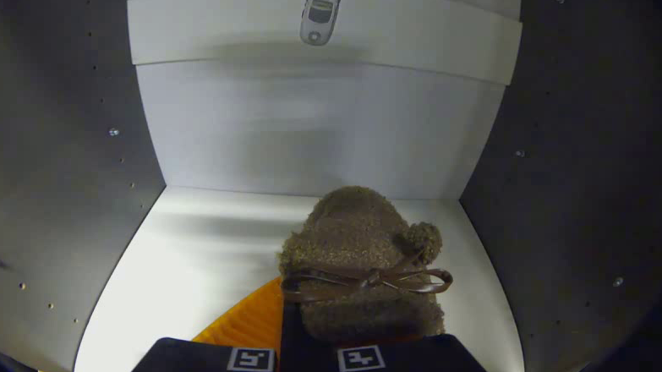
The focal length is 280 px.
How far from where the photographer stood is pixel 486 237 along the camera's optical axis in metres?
0.244

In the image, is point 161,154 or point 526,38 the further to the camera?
point 161,154

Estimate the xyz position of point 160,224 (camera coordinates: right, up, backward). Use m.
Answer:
(-0.167, -0.048, -0.235)

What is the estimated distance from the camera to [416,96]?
214mm

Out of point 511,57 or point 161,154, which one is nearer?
point 511,57

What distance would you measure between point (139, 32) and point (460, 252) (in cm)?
37.1

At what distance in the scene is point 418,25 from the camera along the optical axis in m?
0.170

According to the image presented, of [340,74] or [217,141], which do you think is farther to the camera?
[217,141]

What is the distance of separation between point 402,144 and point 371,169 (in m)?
0.042

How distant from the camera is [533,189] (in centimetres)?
18.1

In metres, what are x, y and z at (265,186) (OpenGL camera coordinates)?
(-0.067, -0.001, -0.283)

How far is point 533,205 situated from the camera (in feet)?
0.594

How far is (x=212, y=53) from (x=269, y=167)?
0.134 metres

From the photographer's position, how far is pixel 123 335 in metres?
0.131

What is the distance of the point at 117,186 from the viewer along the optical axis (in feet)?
0.623

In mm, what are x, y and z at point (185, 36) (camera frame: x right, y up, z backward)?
(-114, 135, -167)

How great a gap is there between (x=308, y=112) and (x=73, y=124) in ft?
0.622

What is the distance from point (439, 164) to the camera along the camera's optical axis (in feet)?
0.879

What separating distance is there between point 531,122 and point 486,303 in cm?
17.6

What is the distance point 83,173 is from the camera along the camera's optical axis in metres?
0.144

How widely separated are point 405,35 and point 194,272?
273 mm
